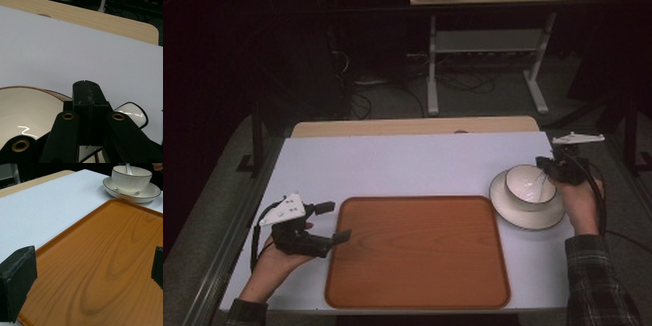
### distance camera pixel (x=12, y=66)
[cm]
21.0 cm, roughly.

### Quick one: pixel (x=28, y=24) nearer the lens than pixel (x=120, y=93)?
no

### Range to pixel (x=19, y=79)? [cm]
It's about 19.9 cm away.

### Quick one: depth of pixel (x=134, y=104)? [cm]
It's roughly 19.6 cm from the lens.

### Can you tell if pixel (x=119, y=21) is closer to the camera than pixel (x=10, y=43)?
no

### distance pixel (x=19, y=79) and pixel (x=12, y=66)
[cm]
roughly 2.7 cm

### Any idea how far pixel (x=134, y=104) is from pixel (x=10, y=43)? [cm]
My estimate is 21.3 cm.

